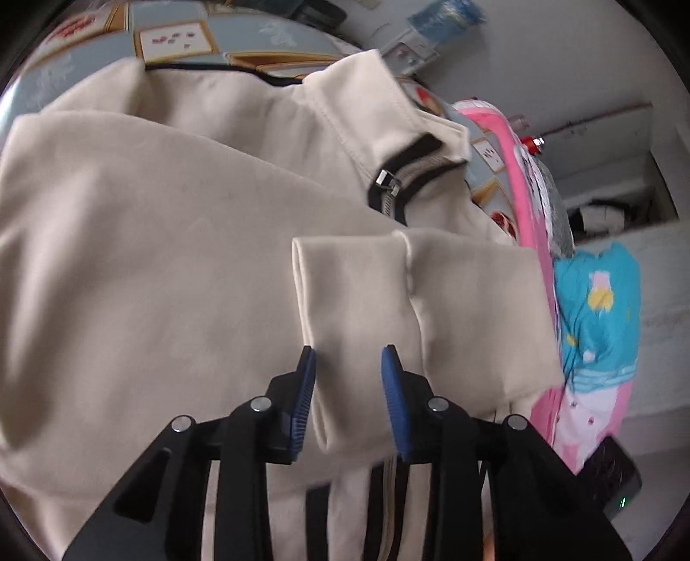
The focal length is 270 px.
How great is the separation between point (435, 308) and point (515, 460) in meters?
0.133

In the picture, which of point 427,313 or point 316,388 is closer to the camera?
point 316,388

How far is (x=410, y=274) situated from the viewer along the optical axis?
162mm

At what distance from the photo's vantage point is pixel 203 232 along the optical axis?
4.28 inches

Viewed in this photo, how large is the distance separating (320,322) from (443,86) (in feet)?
6.605

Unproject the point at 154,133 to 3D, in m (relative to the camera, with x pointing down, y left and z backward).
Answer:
(-0.071, 0.091, -0.089)

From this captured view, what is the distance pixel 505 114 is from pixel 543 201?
64.63 inches

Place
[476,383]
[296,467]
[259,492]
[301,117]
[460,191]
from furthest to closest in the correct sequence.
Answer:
1. [460,191]
2. [476,383]
3. [301,117]
4. [296,467]
5. [259,492]

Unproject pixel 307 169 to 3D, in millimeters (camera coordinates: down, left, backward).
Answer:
(-68, 23, -153)

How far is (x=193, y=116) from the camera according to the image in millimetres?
107

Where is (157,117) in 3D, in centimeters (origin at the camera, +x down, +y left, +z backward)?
(-8.8, 9.9, -9.4)

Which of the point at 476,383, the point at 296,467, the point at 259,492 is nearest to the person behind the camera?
the point at 259,492

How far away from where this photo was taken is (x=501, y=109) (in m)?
1.483

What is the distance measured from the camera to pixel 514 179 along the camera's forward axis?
0.412 meters

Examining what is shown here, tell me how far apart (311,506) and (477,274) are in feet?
0.726

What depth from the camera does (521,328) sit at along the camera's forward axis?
9.61 inches

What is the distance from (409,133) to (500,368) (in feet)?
0.748

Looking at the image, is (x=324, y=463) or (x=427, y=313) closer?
(x=324, y=463)

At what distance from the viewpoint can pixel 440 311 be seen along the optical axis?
0.596 ft

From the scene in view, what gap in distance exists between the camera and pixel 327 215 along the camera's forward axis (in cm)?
15.1

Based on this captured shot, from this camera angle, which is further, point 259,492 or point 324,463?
point 324,463

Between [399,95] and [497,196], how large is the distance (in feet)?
0.929

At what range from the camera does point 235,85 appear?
12.0 cm
